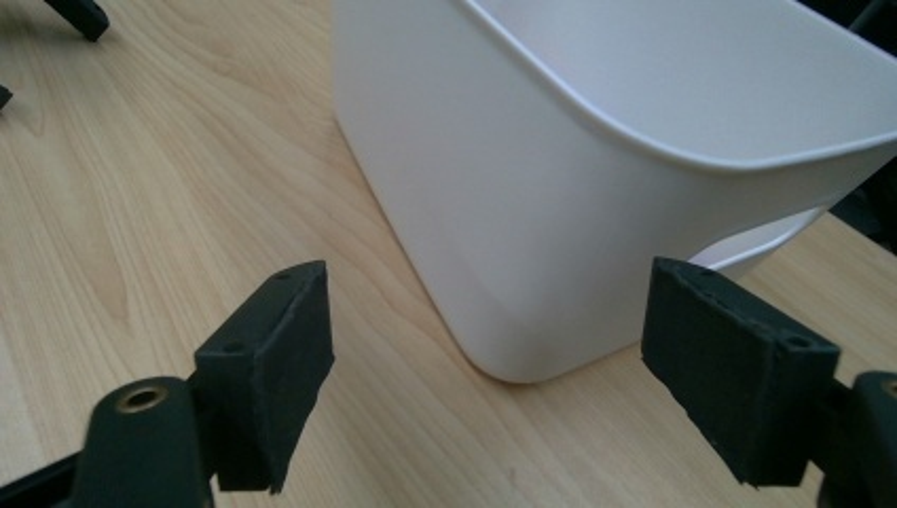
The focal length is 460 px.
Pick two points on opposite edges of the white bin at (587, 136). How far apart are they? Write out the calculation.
True span: about 21.1 cm
Opposite edges: (375, 191), (847, 191)
Span in the image = 847 - 375 = 472 px
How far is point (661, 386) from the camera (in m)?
0.24
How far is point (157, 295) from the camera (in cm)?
21.5
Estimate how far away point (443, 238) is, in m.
0.20
